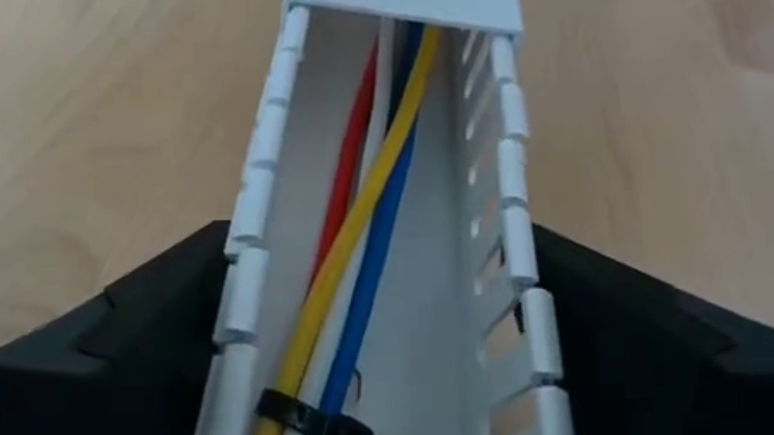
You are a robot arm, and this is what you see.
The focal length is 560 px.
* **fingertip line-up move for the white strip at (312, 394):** Left by 0.5 in, then down by 1.0 in.
